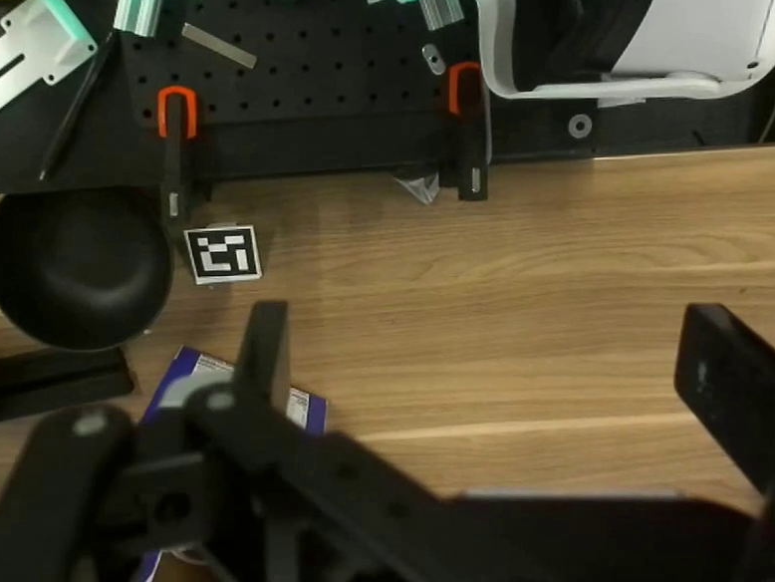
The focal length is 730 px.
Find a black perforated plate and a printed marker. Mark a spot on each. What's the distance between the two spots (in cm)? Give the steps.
Black perforated plate: at (326, 64), depth ≈ 58.1 cm
Printed marker: at (224, 254), depth ≈ 71.8 cm
Offset in the image plane ≈ 18.8 cm
Depth offset = 71.8 - 58.1 = 13.7 cm
Straight-line distance = √(offset in the image plane² + depth offset²) = √(18.8² + 13.7²) = 23.3 cm
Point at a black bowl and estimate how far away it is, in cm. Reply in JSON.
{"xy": [78, 274], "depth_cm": 72.9}
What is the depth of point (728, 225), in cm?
72.7
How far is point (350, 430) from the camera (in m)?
0.787
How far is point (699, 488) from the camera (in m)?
0.805
